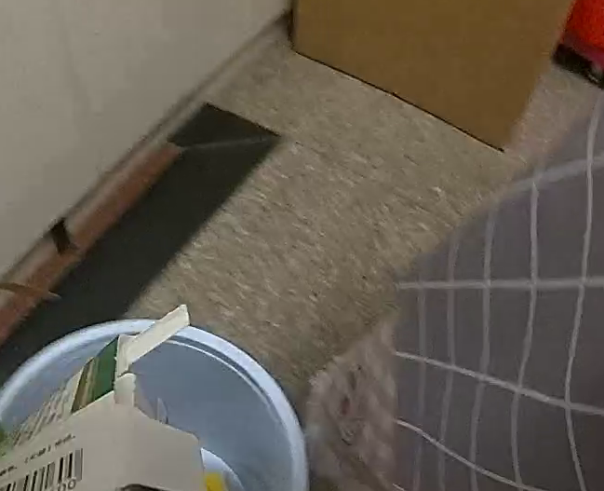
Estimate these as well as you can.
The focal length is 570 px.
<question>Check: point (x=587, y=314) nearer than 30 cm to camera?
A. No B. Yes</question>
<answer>B</answer>
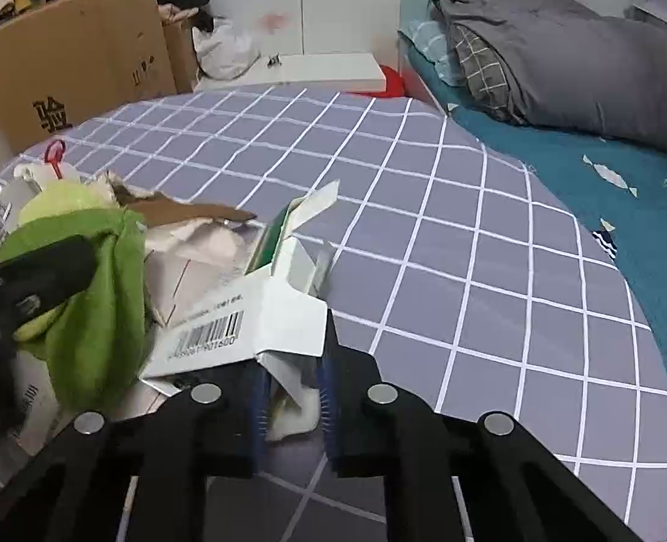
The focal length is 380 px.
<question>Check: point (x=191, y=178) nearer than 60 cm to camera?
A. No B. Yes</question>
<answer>B</answer>
